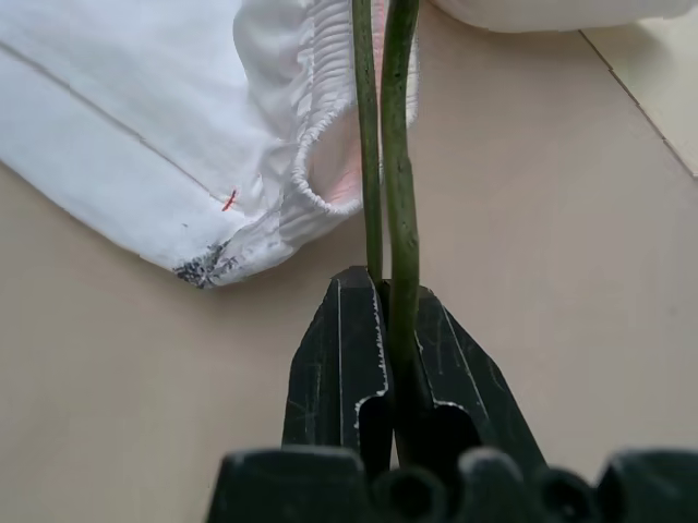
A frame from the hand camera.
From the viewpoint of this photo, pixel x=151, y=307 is 14.4 centimetres away.
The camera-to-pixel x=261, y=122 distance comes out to 17.8 centimetres.
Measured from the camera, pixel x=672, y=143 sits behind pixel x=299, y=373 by 18.2 centimetres.
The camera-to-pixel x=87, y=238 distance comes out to 15.1 centimetres.
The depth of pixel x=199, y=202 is 16.2 centimetres.
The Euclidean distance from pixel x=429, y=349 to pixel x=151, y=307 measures 11.1 centimetres.
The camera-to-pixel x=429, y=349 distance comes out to 6.6 centimetres.
